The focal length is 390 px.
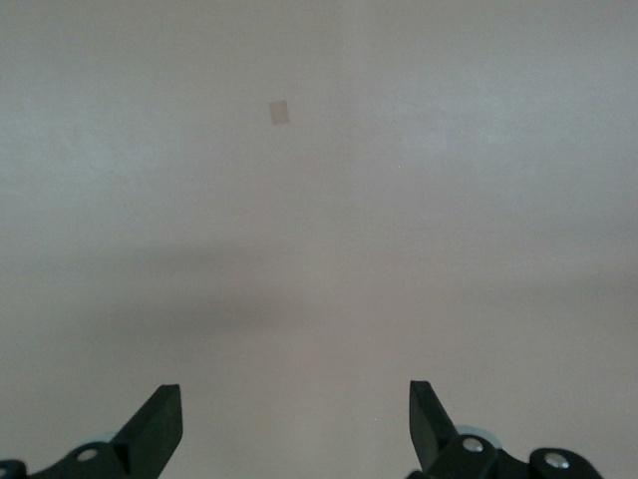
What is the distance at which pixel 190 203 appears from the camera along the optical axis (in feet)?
1.763

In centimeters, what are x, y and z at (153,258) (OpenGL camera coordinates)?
(-24.3, -2.2, -55.3)

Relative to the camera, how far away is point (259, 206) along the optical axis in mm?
538

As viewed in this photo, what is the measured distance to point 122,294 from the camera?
0.563 meters

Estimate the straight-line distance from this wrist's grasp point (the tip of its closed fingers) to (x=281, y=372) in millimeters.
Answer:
443

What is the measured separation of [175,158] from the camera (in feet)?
1.726

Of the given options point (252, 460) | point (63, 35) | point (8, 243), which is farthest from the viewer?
point (252, 460)

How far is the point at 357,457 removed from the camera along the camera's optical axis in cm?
61.1

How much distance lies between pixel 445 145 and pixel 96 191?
0.485m

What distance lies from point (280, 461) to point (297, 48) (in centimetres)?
61.2

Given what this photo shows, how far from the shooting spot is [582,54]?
49.8 centimetres

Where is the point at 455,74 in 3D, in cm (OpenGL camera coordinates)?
(17.4, 22.2, -50.4)

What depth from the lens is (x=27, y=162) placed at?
529 millimetres

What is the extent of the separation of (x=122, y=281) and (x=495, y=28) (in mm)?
617

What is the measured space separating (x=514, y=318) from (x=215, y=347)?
1.461ft

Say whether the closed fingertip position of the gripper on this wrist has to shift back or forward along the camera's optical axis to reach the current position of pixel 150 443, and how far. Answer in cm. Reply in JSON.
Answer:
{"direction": "back", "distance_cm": 4.1}

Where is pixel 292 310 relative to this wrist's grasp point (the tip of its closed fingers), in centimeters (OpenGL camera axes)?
(-3.3, -3.6, -40.1)

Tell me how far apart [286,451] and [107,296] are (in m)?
0.364

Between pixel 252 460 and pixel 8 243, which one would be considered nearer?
pixel 8 243

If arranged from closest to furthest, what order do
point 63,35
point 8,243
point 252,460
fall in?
point 63,35, point 8,243, point 252,460

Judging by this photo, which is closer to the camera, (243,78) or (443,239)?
(243,78)

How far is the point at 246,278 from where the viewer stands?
55.7cm

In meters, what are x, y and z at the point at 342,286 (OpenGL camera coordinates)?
(0.029, -0.062, -0.558)

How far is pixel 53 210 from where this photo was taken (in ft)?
1.774

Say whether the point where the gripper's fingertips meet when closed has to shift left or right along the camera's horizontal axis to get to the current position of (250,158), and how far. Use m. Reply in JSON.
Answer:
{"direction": "left", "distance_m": 0.087}

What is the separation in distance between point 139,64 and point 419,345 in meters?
0.551
